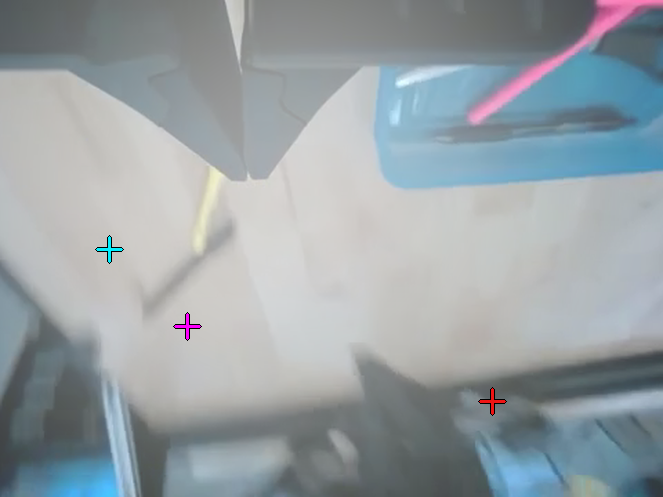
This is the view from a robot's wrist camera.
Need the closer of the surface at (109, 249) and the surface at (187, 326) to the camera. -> The surface at (109, 249)
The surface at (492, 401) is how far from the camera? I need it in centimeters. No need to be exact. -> 58 cm
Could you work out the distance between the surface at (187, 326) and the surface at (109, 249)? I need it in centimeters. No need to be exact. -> 12 cm
